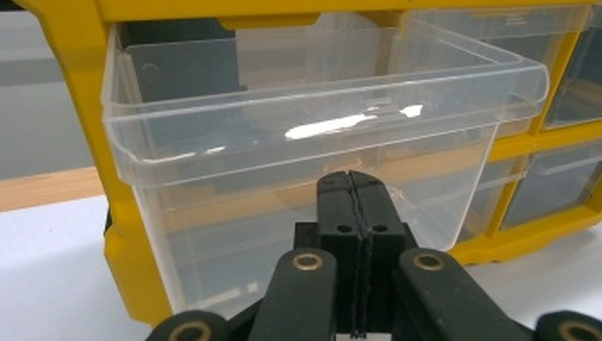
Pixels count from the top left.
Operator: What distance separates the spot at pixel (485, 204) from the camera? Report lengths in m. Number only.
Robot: 0.277
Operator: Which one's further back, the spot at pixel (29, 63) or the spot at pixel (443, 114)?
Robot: spot at pixel (29, 63)
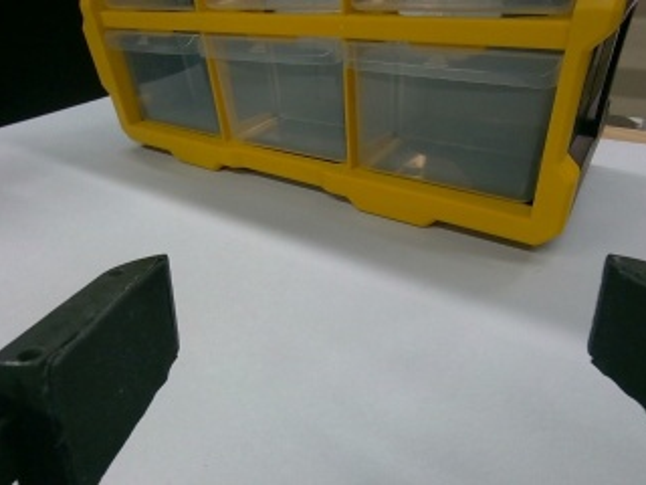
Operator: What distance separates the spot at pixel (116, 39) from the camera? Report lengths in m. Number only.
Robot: 0.370
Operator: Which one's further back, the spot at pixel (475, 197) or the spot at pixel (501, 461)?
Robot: spot at pixel (475, 197)
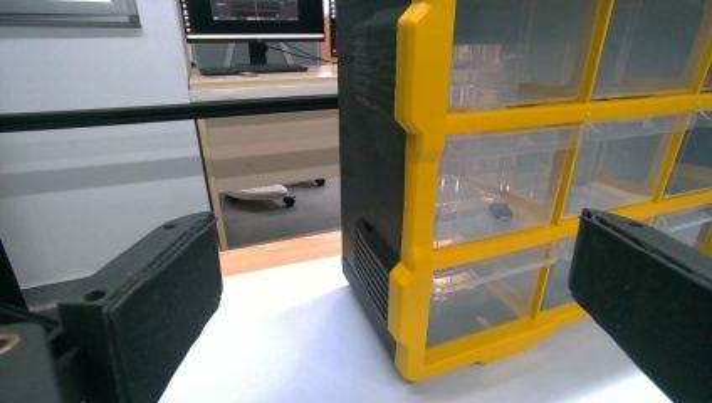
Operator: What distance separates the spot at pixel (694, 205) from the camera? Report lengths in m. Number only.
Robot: 0.349
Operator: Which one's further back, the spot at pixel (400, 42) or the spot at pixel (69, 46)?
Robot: spot at pixel (69, 46)
